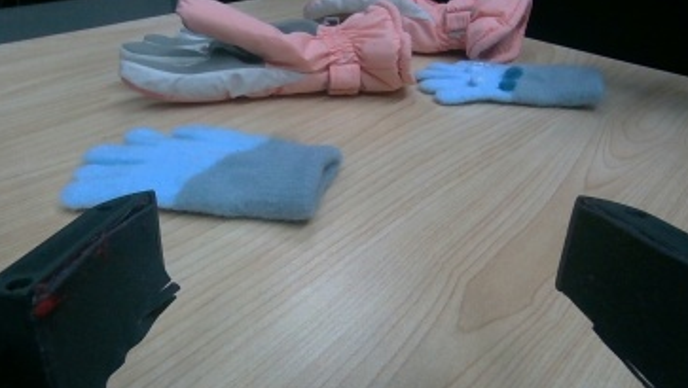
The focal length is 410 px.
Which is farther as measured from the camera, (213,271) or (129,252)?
(213,271)

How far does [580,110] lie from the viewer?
1.014 feet

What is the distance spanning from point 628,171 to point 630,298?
20.4 centimetres

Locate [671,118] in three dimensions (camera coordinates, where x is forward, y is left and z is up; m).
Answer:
(0.306, -0.235, 0.054)

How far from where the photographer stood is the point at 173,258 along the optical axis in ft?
0.559

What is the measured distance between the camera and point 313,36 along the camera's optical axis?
11.79 inches

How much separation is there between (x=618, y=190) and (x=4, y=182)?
327 mm

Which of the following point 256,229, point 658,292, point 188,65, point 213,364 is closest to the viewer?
point 658,292

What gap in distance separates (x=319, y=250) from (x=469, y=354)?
71mm

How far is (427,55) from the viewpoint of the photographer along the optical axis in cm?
38.9

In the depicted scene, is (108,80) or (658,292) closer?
(658,292)

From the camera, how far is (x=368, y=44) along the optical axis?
0.932 feet

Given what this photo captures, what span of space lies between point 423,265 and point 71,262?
140 millimetres

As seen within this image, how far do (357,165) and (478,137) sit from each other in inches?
3.46

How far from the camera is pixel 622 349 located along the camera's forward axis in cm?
7.8

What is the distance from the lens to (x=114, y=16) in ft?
3.771

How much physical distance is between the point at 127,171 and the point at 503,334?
0.614 feet

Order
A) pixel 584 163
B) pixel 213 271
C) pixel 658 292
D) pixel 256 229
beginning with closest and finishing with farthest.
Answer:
1. pixel 658 292
2. pixel 213 271
3. pixel 256 229
4. pixel 584 163

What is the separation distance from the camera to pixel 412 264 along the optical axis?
17.6 centimetres

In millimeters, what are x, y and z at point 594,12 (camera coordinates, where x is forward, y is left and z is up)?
(460, -271, 198)

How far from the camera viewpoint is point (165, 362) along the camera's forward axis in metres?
0.133

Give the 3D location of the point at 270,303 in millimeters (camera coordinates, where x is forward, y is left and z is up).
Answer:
(155, 28, -42)

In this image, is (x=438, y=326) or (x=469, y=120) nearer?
(x=438, y=326)
